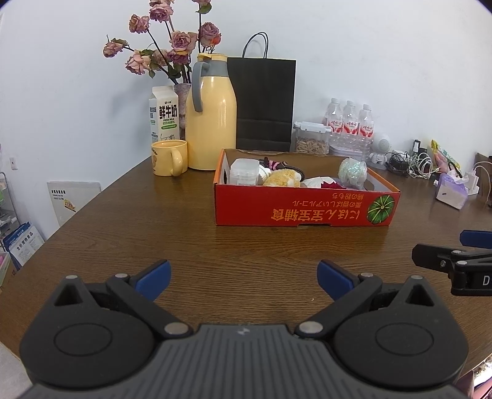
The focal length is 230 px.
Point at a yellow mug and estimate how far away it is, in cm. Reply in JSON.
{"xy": [168, 157], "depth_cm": 52.6}
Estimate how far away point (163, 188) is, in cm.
49.0
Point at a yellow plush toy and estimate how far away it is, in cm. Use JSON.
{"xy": [283, 178], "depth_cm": 39.2}
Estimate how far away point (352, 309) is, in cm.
6.7
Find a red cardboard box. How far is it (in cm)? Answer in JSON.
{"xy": [303, 209], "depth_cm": 34.8}
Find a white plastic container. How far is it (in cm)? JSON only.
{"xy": [244, 172], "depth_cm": 36.1}
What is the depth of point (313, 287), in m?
0.249
